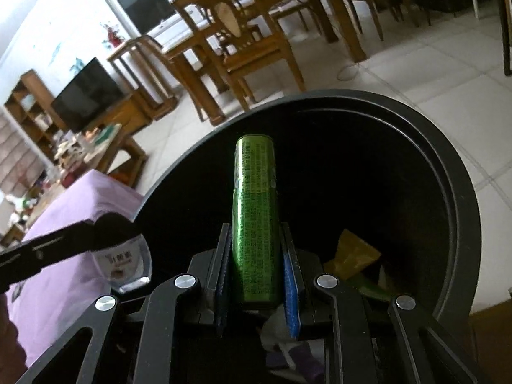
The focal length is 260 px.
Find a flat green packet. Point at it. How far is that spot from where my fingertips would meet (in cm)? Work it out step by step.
Where the fingertips would meet: pixel (253, 246), depth ≈ 12.9 cm
Flat green packet: pixel (254, 213), depth ≈ 10.5 cm
Forward = object depth − fingertip depth = 10.5 − 12.9 = -2.4 cm
Right of the fingertips ≈ 0.0 cm
Down from the fingertips ≈ -2.1 cm
Total distance = √(forward² + right² + down²) = √((-2.4)² + 0.0² + (-2.1)²) = 3.2 cm
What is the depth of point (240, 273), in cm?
9.2
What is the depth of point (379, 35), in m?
1.943
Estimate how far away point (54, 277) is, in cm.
27.9
